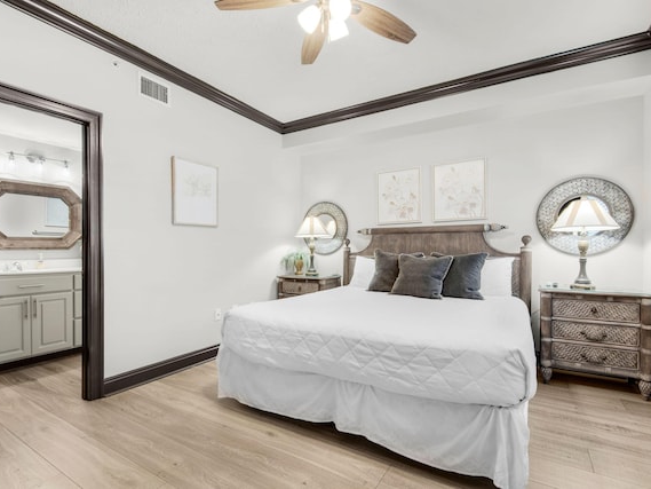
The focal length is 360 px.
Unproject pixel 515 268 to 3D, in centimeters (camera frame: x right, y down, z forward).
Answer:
(179, 23, 345)

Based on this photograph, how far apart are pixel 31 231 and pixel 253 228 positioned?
2.51 metres

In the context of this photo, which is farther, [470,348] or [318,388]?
[318,388]

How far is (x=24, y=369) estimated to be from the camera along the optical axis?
3239 mm

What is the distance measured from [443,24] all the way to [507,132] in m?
1.51

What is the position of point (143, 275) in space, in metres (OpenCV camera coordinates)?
(-1.49, 0.25, 2.86)

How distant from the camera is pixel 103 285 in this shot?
2546mm

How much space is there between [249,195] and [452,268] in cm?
227

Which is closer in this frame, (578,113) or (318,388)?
(318,388)

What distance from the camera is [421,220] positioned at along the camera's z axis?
4038 mm

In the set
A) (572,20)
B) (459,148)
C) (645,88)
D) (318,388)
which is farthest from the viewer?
(459,148)

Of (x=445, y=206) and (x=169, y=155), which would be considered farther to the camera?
(x=445, y=206)

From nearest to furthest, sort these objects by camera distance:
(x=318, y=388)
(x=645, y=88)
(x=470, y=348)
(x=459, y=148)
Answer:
1. (x=470, y=348)
2. (x=318, y=388)
3. (x=645, y=88)
4. (x=459, y=148)

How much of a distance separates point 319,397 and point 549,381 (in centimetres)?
205

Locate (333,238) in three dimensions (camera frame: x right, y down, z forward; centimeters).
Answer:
(10, -7, 457)

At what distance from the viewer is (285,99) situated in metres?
3.71

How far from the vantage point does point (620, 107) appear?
10.4 feet

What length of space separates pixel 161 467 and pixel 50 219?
12.0 feet

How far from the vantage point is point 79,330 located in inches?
148

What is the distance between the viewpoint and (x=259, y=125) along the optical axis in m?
4.15

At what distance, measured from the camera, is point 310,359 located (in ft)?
6.73

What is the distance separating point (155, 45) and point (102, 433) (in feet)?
8.91

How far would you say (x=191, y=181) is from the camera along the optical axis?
3.28 m
